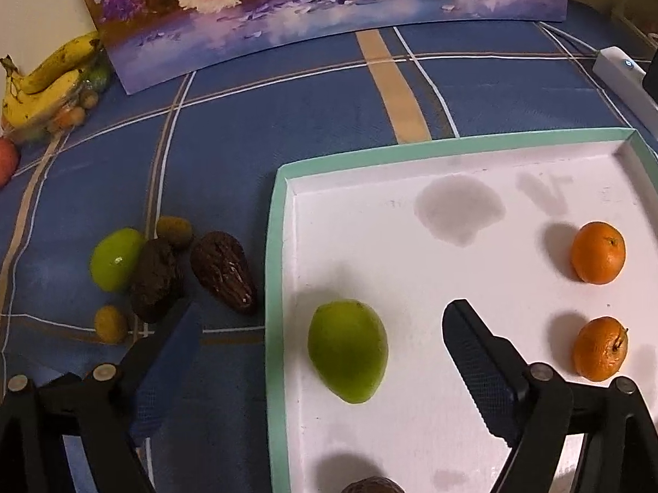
- Turn the picture a full 360 degrees. Is the orange @ [599, 245] now to the right or left of the green fruit @ [347, 343]?
= right
- Counting items across the picture from one side, which side, right or left, should you count from for the dark wrinkled fruit @ [219, 265] to be counted after the orange @ [599, 245]?
= right
- Which side edge of the image does the green fruit @ [347, 343] manage to be nearer to than the dark wrinkled fruit @ [219, 265], left or right?
= right
- Would a line sliding down from the top of the photo reach the orange @ [599, 245] before the green fruit @ [347, 343]?
= yes
- Which is safer from a crop that removes the bottom part of the photo, the green fruit @ [347, 343] or the dark wrinkled fruit @ [219, 265]?
= the dark wrinkled fruit
